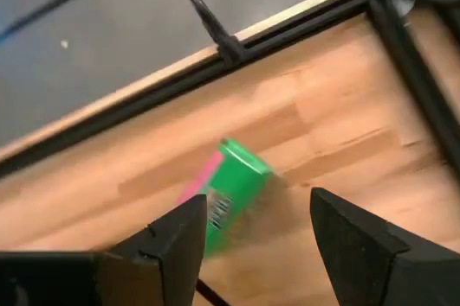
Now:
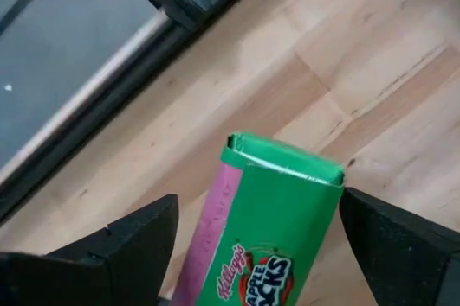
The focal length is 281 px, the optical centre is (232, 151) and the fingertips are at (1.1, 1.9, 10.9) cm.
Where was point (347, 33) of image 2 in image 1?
[330, 99]
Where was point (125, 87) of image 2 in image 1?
[169, 91]
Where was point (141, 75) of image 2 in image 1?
[183, 86]
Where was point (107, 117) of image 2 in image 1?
[151, 106]
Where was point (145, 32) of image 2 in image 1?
[195, 58]
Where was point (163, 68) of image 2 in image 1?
[203, 84]
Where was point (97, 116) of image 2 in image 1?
[146, 102]
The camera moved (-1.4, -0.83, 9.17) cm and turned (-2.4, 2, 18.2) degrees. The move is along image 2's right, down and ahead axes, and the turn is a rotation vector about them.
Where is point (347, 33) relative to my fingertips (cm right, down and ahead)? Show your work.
Match in image 1: (330, 99)
Lens distortion: small
With the camera's turn undone = (330, 99) rotated by (2.4, -2, -18.2) degrees = (297, 61)
Parallax in x = 297 - 347 = -50 px
Pixels from centre = 297 - 232 = 65 px
Depth = (focal length * move right - pixels from centre * move ahead) / parallax = (281 * (-1.4) - 65 * 9.17) / (-50) = (-393.4 - 596.05) / (-50) = -989.45 / (-50) = 19.8 cm
Right of the camera ~ 8.2 cm
Down from the camera ~ -8.5 cm
From the fingertips = (right, down, depth) - fingertips = (8.2, -8.5, 19.8) - (1.1, 1.9, 10.9) = (7.1, -10.4, 8.9) cm
Between the fingers? no
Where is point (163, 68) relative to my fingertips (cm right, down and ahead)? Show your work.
Match in image 1: (203, 84)
Lens distortion: small
With the camera's turn undone = (203, 84) rotated by (2.4, -2, -18.2) degrees = (171, 85)
Parallax in y = 85 - 68 = 17 px
Pixels from centre = 85 - 151 = -66 px
Depth = (focal length * move down - pixels from centre * move ahead) / parallax = (281 * (-0.83) - (-66) * 9.17) / 17 = (-233.23 - (-605.22)) / 17 = 371.99 / 17 = 21.9 cm
Right of the camera = (x - centre x) * depth / focal length = (163 - 232) * 21.9 / 281 = -5.4 cm
Down from the camera = (y - centre y) * depth / focal length = (68 - 151) * 21.9 / 281 = -6.5 cm
From the fingertips = (right, down, depth) - fingertips = (-5.4, -6.5, 21.9) - (1.1, 1.9, 10.9) = (-6.5, -8.4, 11.0) cm
Between the fingers? no
